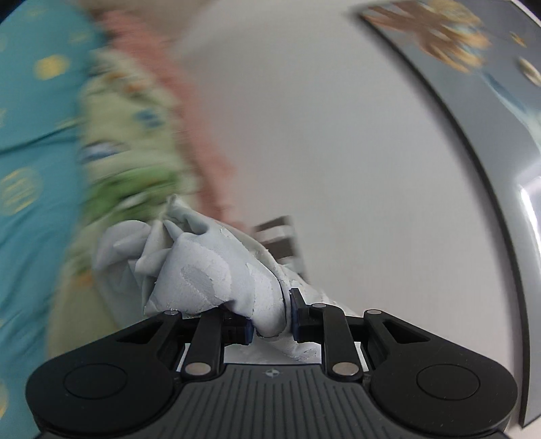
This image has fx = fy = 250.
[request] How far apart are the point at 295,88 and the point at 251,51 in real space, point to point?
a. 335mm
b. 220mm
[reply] a
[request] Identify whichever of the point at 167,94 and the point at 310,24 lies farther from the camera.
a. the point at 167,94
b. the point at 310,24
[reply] b
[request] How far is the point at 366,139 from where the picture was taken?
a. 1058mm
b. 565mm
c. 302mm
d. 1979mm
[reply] b
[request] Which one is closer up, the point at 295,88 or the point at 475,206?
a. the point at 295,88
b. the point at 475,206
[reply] b
